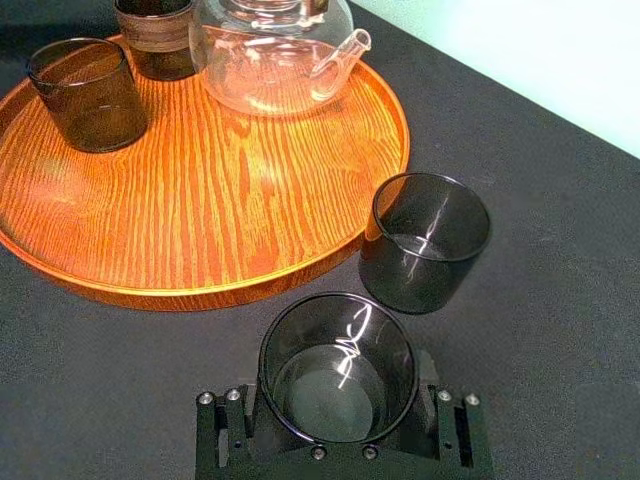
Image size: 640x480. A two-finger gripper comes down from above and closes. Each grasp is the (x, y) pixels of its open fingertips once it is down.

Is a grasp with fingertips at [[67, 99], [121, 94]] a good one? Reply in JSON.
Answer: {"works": false, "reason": "too_narrow"}

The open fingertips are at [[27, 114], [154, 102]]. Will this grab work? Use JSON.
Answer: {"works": true}

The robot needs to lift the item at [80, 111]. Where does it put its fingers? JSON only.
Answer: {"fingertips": [[31, 113], [150, 83]]}

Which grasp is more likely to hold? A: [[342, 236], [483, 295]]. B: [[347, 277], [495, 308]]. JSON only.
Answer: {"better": "A", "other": "slips"}

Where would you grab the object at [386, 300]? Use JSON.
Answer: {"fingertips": [[352, 215], [491, 270]]}

